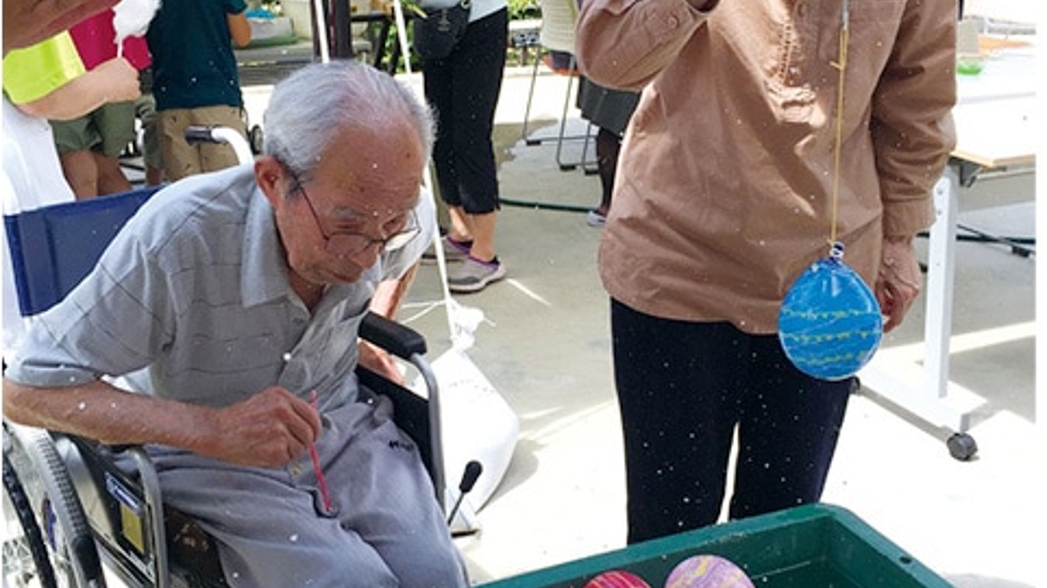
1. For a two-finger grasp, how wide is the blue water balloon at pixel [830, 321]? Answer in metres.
about 0.092 m
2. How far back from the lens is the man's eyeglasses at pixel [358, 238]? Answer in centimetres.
about 156.9 cm
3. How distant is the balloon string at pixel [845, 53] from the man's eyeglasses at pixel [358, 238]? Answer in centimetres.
about 48.8 cm
